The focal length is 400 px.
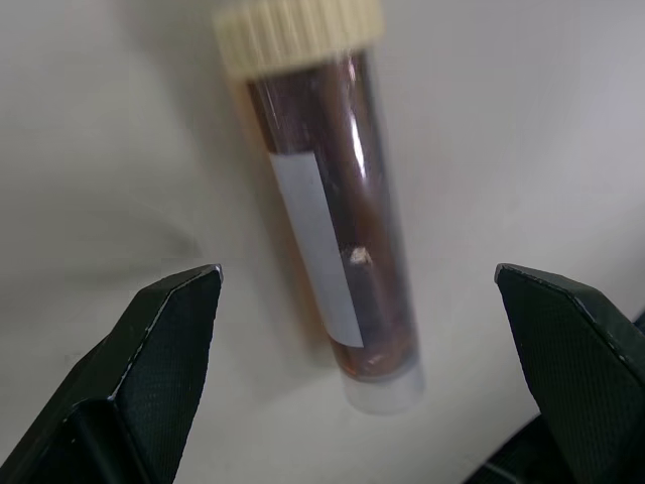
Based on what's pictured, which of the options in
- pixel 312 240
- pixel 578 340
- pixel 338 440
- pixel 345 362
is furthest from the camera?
pixel 338 440

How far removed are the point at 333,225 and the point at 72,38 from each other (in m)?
0.07

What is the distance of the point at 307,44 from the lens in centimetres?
7.4

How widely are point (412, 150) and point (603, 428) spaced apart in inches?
3.29

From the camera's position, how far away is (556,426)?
77 millimetres

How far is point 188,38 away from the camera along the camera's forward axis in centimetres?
8.9

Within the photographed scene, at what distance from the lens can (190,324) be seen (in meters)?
0.08

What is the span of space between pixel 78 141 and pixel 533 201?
0.15 metres

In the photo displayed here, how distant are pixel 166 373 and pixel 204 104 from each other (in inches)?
2.44

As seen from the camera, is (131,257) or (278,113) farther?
(131,257)

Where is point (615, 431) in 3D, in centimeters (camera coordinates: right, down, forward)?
(4.6, 3.0, 6.2)

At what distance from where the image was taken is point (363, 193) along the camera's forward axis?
0.303ft

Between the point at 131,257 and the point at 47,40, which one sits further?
the point at 131,257

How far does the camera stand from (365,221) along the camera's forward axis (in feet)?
0.31

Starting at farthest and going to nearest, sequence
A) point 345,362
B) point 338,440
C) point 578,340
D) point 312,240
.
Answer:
point 338,440
point 345,362
point 312,240
point 578,340

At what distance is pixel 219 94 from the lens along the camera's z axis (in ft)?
0.31

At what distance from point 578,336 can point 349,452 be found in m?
0.12

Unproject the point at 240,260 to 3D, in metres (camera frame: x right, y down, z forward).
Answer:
(-0.023, 0.005, 0.114)

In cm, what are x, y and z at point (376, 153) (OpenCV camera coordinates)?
(1.3, -2.1, 9.3)

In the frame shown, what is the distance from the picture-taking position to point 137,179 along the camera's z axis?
0.317ft

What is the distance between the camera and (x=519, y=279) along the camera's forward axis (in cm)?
8.9

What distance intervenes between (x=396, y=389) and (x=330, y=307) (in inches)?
1.48

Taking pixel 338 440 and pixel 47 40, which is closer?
pixel 47 40
